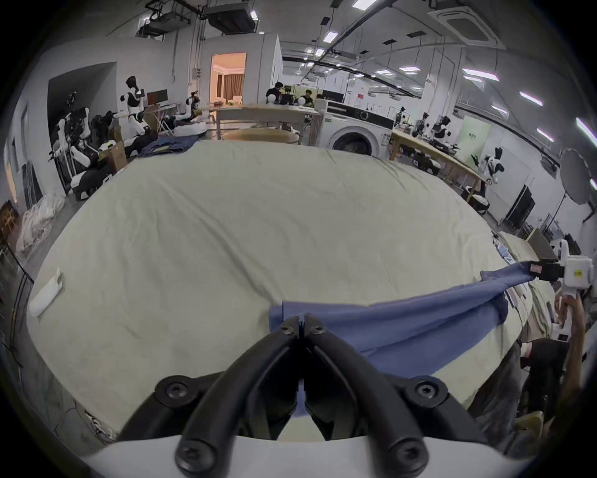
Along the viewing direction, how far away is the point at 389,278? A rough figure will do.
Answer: 0.3 metres.
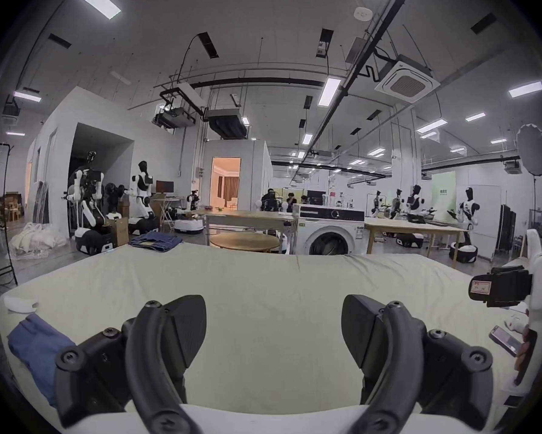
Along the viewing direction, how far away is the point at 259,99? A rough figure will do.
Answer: 6.2 metres.
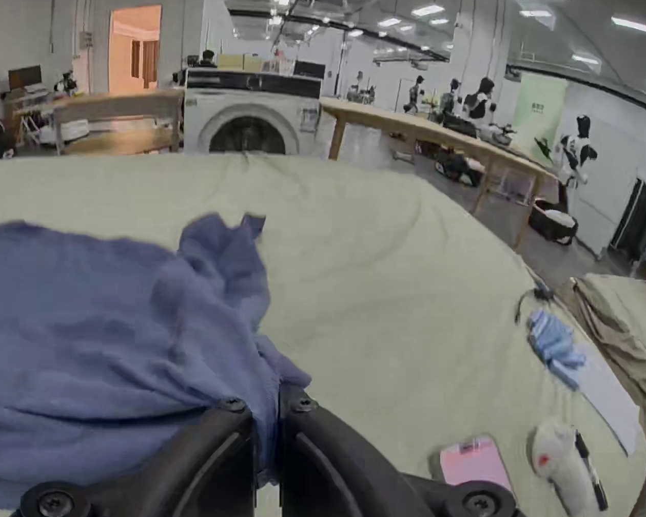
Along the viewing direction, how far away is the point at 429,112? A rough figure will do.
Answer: 5.9 metres.
